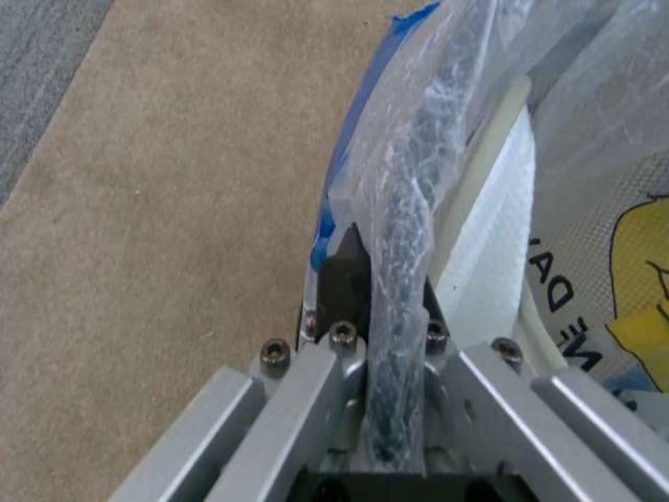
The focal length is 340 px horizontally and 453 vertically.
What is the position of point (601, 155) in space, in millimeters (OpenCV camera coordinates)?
(152, -42, 192)

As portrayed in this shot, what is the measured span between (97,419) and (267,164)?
0.30 meters

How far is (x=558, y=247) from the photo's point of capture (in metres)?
0.23

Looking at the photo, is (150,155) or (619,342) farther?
(150,155)

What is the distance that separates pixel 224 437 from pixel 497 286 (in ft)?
0.42

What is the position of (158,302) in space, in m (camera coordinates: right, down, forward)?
(-0.212, 0.044, 0.408)

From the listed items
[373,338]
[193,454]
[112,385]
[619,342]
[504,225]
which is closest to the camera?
[193,454]

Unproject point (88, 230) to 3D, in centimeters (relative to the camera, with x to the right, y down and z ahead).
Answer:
(-31.6, -2.2, 43.1)

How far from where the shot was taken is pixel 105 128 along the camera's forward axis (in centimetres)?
47.9

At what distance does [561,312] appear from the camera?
23.8 centimetres

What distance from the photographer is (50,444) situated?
35.6 centimetres

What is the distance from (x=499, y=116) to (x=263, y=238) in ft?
1.14

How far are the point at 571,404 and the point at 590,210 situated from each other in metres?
0.18

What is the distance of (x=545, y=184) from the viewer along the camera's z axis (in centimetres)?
21.6

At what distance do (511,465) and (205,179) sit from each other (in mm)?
458

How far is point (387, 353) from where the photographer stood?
0.304ft

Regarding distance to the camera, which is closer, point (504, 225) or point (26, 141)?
point (504, 225)

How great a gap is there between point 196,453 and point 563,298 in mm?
252

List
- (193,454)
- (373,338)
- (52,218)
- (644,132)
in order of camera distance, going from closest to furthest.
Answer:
1. (193,454)
2. (373,338)
3. (644,132)
4. (52,218)

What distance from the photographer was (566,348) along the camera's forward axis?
0.24m

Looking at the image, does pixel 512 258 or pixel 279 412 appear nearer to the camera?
pixel 279 412

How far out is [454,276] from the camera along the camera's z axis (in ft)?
0.45

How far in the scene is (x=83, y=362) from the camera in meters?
0.38
